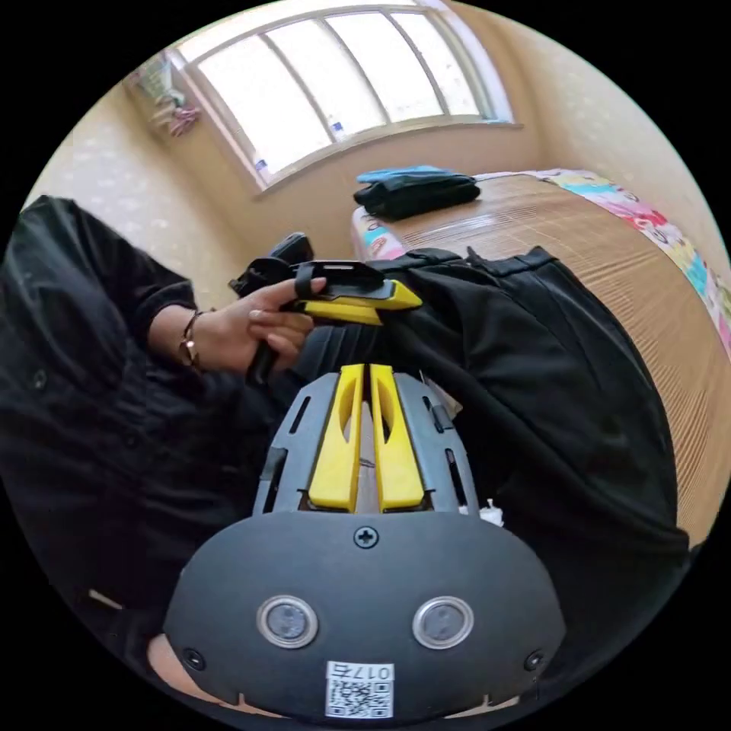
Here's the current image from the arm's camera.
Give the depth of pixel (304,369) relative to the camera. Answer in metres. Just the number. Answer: 0.373
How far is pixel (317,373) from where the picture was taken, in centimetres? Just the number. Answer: 37.1
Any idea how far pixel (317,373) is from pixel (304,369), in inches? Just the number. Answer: 1.0
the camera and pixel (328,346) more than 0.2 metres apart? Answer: Yes.
